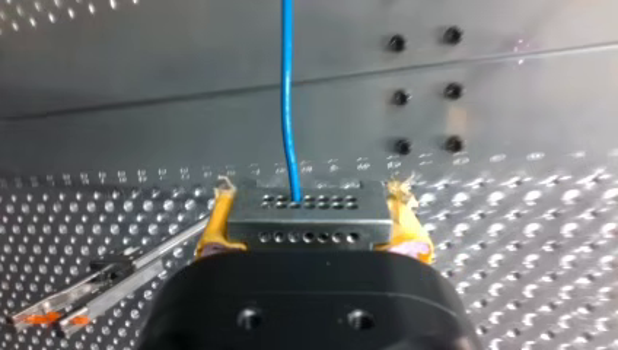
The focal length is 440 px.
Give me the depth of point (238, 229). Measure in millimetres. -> Approx. 110 millimetres
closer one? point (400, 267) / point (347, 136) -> Point (400, 267)
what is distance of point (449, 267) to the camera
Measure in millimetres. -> Approx. 288 millimetres
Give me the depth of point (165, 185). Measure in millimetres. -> Approx. 347 millimetres
